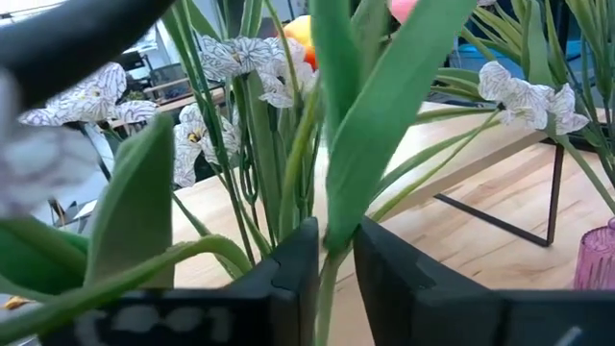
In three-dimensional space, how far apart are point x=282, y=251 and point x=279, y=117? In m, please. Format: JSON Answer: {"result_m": 0.075}
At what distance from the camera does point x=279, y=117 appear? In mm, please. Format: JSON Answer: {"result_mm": 137}
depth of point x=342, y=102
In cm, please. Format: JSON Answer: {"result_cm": 9.3}
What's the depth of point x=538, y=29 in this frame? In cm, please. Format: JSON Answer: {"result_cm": 18.9}
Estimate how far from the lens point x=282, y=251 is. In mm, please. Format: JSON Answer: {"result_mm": 77}
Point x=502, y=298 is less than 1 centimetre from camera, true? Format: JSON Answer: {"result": false}
